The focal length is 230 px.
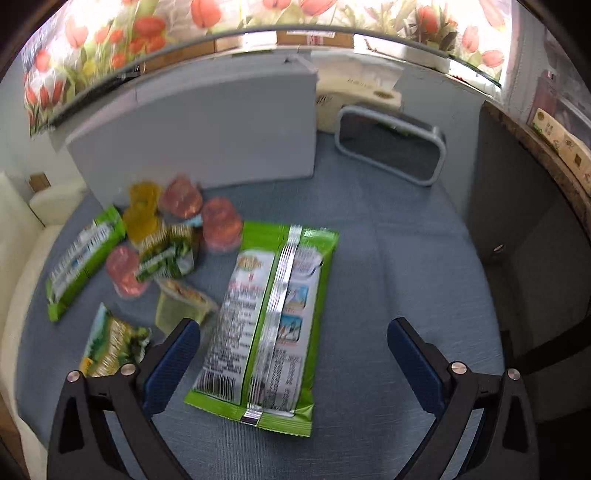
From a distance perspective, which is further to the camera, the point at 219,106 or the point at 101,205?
the point at 101,205

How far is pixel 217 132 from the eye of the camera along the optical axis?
0.183 metres

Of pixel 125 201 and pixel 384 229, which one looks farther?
pixel 125 201

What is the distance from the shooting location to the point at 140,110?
0.143m

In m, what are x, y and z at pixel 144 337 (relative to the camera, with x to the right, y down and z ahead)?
(-0.103, 0.058, 0.128)

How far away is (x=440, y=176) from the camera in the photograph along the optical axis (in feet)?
1.725

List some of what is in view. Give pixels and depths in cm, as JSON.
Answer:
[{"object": "tissue box", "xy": [358, 96], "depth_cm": 23.8}]

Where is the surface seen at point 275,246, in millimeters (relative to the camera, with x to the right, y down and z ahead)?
(-12, -6, 170)

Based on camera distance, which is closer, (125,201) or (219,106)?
(219,106)

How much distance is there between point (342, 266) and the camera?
0.177 m

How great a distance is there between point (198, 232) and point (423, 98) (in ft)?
1.769

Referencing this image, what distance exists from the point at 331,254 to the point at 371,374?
3.88 inches

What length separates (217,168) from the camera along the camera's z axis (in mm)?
217

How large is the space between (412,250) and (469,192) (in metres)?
0.624

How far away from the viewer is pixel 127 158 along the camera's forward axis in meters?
0.181

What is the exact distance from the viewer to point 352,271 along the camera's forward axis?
174 mm

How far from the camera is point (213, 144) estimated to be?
19.3 centimetres

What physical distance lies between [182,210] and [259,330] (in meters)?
0.142
